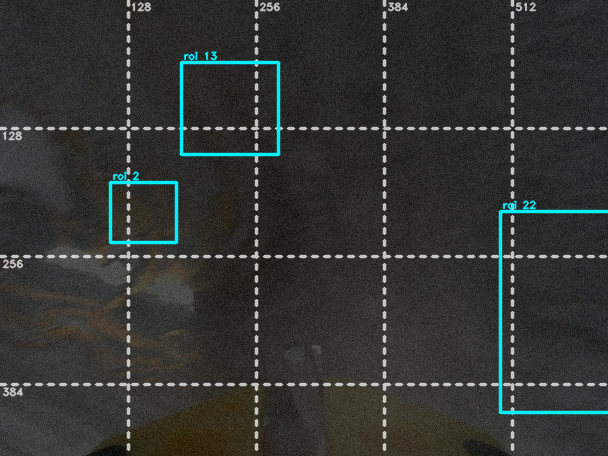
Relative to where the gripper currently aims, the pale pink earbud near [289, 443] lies 0.1 cm to the left and 0.6 cm down.
